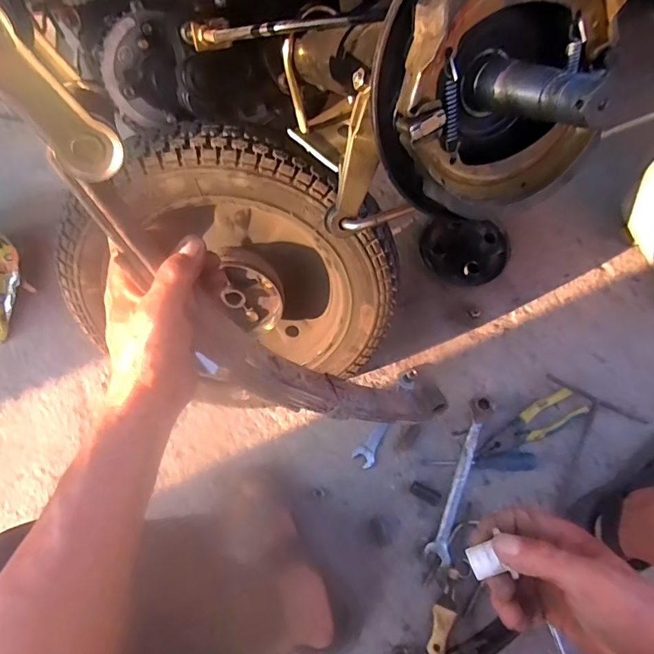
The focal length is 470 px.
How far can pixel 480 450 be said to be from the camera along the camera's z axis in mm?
754

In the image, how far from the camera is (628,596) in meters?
0.292

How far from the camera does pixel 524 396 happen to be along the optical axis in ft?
2.675

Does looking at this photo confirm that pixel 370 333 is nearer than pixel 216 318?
No

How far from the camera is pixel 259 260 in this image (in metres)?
0.615

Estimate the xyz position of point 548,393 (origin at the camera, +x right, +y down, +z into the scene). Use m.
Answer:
(0.380, 0.114, 0.805)

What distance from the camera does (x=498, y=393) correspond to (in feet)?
2.686

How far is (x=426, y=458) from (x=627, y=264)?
20.85 inches

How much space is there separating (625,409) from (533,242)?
1.090 ft

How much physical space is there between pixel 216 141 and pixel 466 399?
579 mm

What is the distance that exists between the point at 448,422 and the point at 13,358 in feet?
2.584

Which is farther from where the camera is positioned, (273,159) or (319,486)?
(319,486)

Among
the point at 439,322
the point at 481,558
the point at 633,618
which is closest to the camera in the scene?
the point at 633,618

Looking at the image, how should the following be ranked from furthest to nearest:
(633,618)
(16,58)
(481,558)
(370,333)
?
(370,333) → (481,558) → (633,618) → (16,58)

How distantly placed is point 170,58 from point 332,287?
32.1 centimetres

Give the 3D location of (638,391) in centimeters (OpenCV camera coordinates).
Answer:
(53.5, 11.1, 80.5)

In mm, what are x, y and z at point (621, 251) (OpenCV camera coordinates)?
(559, -144, 892)

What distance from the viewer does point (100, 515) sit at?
0.299 m

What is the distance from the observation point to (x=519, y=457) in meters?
0.771

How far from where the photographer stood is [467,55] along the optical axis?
0.233m

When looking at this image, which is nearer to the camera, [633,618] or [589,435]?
[633,618]

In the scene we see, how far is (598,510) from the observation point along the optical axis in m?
0.685

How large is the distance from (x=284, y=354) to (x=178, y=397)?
1.349 feet
